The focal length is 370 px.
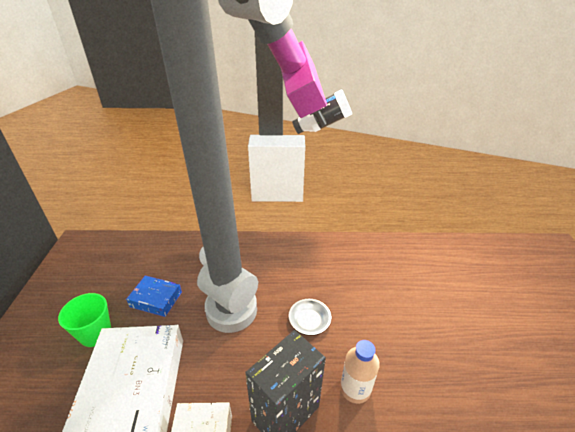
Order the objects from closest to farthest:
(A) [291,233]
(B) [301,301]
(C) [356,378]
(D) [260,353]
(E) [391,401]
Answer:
(C) [356,378]
(E) [391,401]
(D) [260,353]
(B) [301,301]
(A) [291,233]

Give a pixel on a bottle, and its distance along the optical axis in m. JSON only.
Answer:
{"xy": [359, 372], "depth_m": 0.580}

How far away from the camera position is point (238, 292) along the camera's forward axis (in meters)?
0.684

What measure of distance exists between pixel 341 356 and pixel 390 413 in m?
0.127

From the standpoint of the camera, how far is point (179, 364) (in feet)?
2.261

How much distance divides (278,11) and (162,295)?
587 millimetres

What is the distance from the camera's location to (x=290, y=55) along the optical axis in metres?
0.623

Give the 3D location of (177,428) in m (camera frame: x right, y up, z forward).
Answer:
(-0.167, -0.322, 0.557)

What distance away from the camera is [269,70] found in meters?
2.069

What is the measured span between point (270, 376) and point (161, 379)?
0.723ft

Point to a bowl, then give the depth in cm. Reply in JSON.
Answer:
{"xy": [310, 316], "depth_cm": 77.1}

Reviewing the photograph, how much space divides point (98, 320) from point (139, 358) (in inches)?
4.53

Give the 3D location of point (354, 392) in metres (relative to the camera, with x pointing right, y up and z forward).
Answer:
(0.113, -0.297, 0.615)

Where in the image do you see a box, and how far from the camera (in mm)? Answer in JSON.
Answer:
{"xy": [285, 385], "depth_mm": 497}

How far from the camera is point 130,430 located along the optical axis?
1.800 ft

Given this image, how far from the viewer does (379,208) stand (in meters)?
2.426

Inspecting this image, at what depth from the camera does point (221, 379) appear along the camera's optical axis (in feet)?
2.192

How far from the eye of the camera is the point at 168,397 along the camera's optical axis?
2.017 ft

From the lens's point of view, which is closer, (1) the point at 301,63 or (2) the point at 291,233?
(1) the point at 301,63

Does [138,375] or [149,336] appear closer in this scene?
[138,375]
